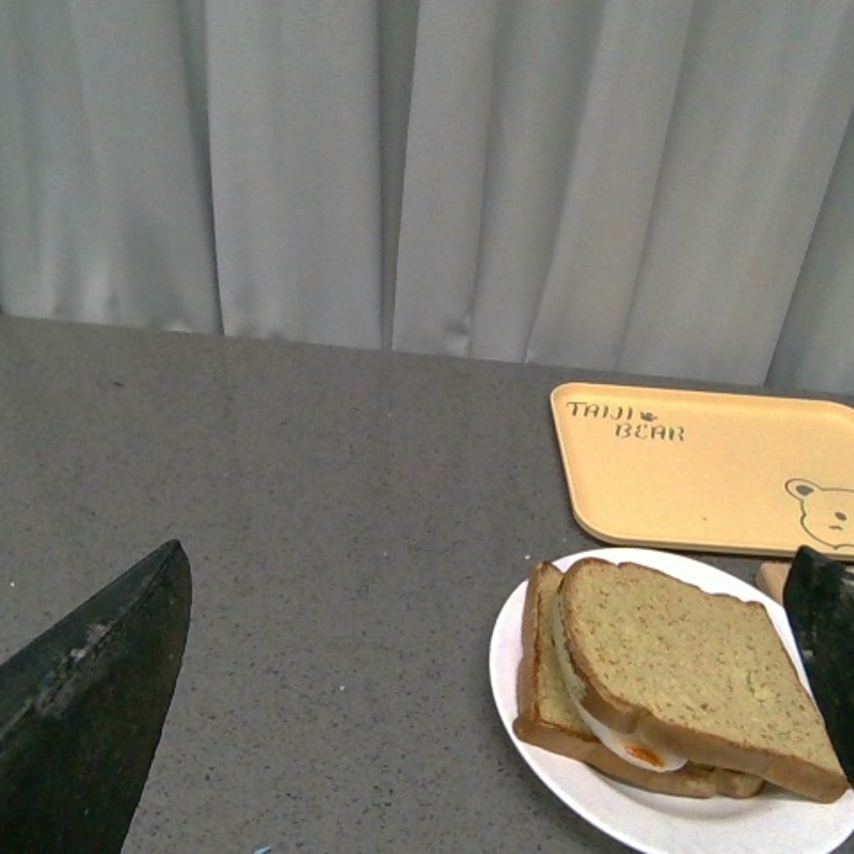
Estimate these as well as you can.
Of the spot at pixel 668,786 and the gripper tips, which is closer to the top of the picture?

the gripper tips

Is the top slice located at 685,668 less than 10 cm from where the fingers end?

no

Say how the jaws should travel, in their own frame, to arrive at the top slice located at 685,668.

right 12.1 cm / down 20.4 cm / forward 16.4 cm

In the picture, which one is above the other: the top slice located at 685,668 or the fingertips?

the fingertips

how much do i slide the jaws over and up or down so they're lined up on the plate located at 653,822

right 9.9 cm / down 25.0 cm

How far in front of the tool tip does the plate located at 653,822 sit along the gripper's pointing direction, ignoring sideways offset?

11.4 cm

